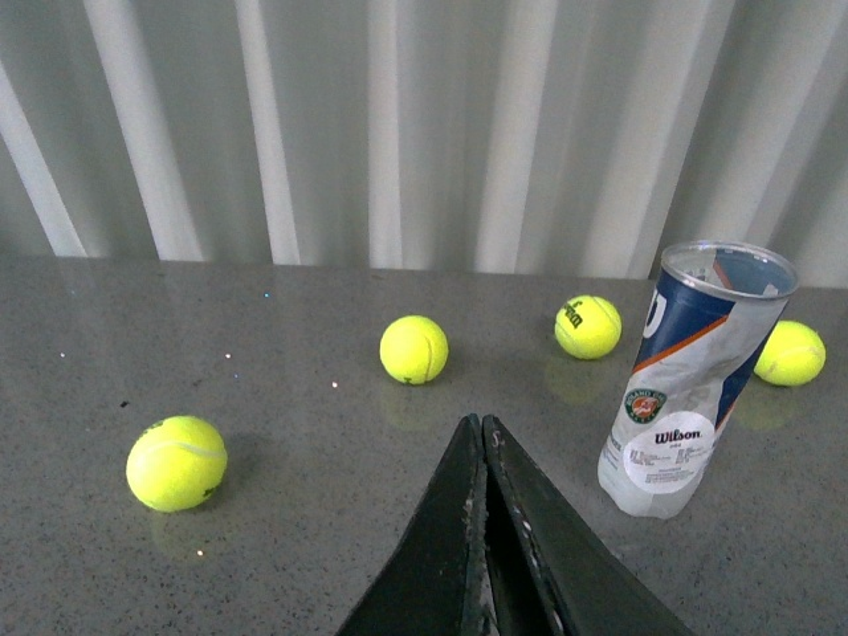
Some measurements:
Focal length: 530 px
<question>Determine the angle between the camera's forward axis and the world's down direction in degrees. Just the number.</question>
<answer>58</answer>
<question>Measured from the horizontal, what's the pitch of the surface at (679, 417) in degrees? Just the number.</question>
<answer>90</answer>
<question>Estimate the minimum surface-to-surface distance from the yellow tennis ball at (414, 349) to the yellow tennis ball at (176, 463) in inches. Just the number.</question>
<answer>6.6</answer>
